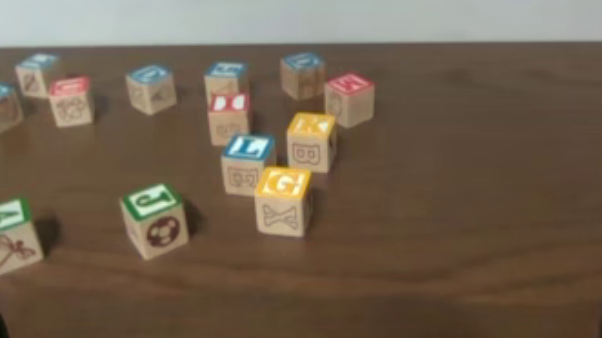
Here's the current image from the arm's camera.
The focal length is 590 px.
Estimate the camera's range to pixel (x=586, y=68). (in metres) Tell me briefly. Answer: In this image, the depth of pixel (x=586, y=68) is roughly 0.536 metres.
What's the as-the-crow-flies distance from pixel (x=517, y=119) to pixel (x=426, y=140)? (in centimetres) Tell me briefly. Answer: The vector from pixel (x=517, y=119) to pixel (x=426, y=140) has a length of 8.1 centimetres.
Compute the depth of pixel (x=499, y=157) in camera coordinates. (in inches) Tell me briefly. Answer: Along the camera's viewing axis, pixel (x=499, y=157) is 16.7 inches out.
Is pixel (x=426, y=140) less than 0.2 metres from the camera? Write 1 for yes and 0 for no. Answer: 0
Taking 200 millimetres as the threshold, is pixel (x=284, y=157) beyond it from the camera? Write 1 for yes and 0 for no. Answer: 1
